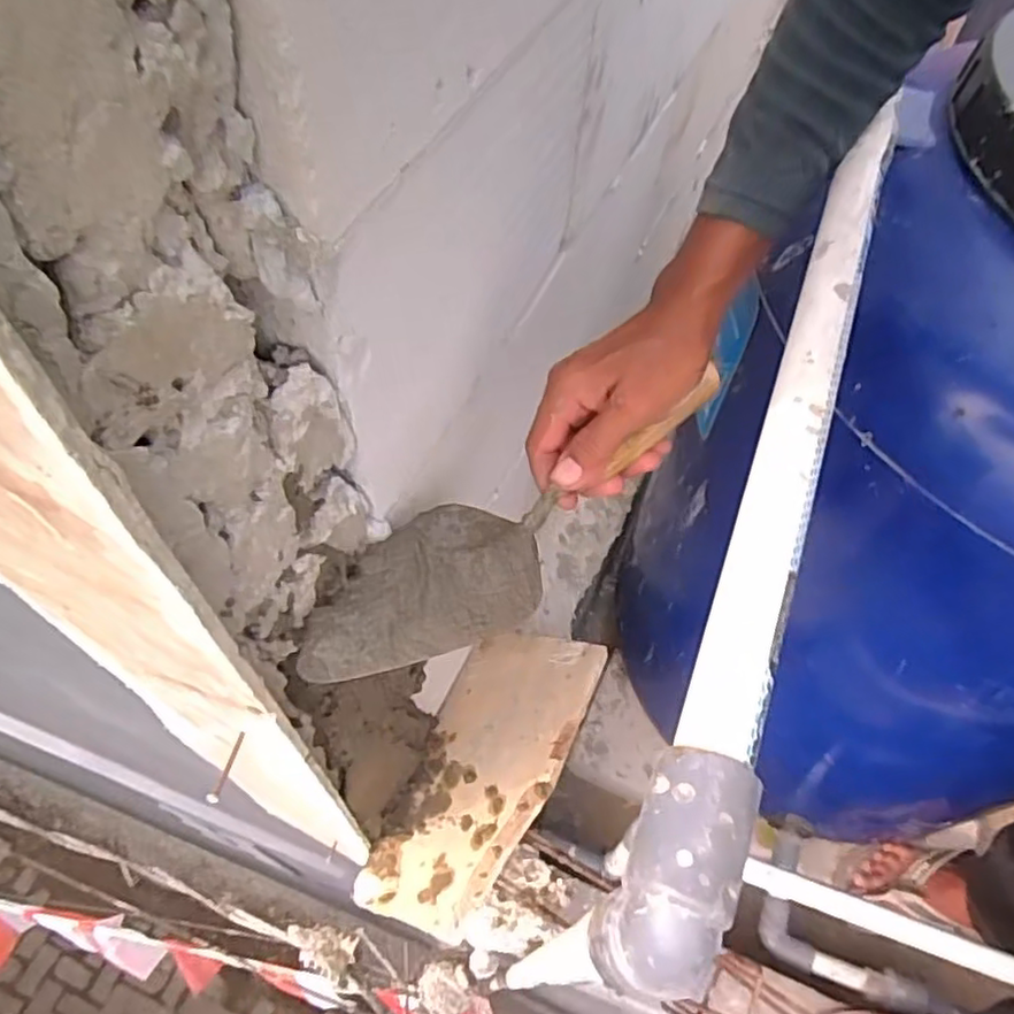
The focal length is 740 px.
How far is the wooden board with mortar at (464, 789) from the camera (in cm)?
79.5
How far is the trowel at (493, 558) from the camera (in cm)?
45.6
